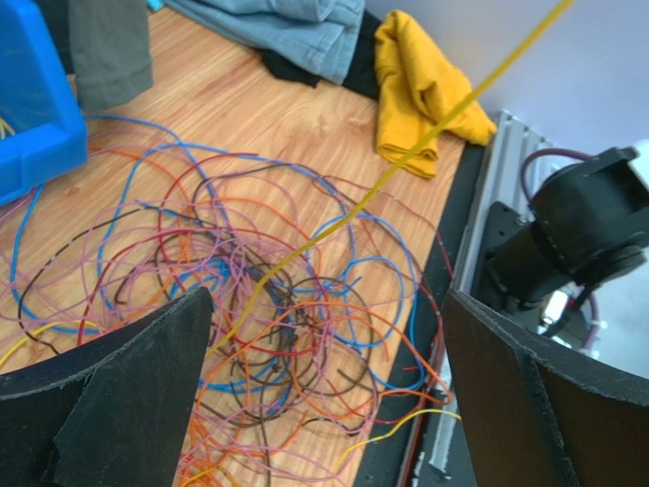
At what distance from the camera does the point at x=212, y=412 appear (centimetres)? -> The camera is 26.1 centimetres from the point at x=212, y=412.
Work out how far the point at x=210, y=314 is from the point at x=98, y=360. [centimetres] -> They're about 6.4 centimetres apart.
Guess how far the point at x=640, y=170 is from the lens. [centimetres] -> It's roughly 30.8 centimetres from the lens.
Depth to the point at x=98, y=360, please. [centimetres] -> Looks like 8.5 centimetres.
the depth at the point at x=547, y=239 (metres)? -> It's 0.367 metres away.
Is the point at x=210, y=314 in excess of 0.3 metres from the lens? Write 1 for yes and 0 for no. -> 0
